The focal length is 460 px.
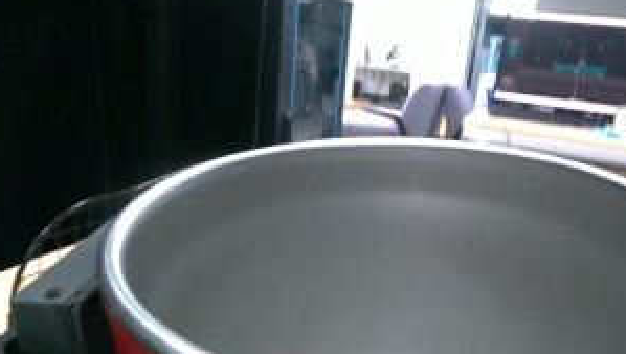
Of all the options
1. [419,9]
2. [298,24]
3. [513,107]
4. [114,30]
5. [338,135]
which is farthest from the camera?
[419,9]

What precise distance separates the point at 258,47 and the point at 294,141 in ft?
1.436

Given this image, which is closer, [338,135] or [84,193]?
[84,193]

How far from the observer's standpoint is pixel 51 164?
4.408 ft

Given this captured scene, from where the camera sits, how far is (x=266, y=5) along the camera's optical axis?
142.1 centimetres

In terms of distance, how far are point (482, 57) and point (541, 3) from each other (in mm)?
686

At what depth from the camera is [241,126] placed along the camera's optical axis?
60.22 inches

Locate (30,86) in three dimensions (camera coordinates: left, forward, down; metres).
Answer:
(0.736, 1.249, -0.235)

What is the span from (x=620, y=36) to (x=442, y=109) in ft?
6.742

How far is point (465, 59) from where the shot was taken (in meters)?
4.498

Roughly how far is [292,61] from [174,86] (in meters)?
0.398

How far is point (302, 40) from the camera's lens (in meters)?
1.677

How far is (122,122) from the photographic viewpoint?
150.0 cm

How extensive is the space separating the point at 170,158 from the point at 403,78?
3641 millimetres

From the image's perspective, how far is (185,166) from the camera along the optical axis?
1.644 metres

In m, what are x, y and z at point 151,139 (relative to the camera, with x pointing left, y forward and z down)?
(0.539, 1.580, -0.126)

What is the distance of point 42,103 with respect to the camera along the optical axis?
128.8 cm

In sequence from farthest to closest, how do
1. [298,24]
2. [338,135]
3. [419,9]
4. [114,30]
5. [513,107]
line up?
1. [419,9]
2. [338,135]
3. [513,107]
4. [298,24]
5. [114,30]

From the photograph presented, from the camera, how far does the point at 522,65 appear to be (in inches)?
70.34

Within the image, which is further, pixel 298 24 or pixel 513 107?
pixel 513 107

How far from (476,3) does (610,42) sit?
296.8cm

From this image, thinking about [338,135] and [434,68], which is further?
[434,68]

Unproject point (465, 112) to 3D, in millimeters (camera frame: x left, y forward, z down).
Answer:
(-1235, 3599, -523)
